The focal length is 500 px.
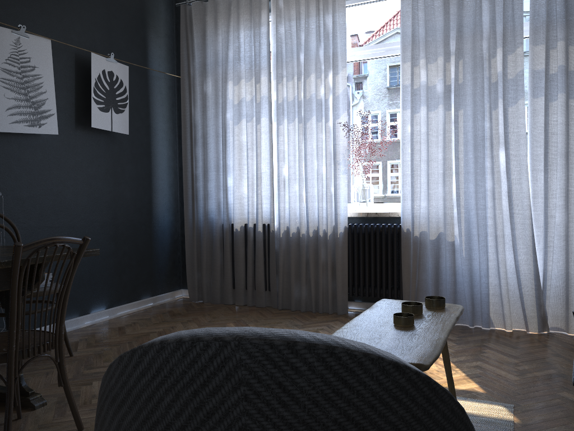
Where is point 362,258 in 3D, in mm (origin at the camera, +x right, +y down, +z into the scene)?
(611, 283, 4026)

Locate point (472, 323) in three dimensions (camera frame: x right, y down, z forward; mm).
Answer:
(1348, 725, 3605)

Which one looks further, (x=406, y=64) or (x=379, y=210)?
(x=379, y=210)

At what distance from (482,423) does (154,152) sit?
3.59 m

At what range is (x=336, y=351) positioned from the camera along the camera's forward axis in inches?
17.8

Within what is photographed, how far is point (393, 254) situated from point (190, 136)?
215cm

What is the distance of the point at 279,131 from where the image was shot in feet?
13.8

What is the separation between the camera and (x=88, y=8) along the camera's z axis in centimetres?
389

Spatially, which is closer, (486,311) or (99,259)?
(486,311)

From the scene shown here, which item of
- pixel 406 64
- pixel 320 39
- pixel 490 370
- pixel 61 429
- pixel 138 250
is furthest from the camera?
pixel 138 250

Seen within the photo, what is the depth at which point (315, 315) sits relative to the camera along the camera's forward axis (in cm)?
407

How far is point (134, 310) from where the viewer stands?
4.32 m

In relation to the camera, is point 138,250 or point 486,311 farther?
point 138,250

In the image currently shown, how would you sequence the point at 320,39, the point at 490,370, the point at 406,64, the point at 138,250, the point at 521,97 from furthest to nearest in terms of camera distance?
the point at 138,250, the point at 320,39, the point at 406,64, the point at 521,97, the point at 490,370

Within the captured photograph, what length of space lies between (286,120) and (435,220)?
1.49 metres

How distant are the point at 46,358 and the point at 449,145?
10.1 feet

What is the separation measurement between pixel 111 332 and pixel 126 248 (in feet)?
2.85

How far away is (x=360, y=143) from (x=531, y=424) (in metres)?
2.45

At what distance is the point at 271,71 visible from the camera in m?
4.66

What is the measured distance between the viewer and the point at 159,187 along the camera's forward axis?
15.3 feet

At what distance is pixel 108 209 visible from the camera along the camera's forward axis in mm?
4091

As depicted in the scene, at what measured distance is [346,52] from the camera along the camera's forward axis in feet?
13.1

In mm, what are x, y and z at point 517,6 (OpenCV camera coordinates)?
(1604, -1507, 3457)
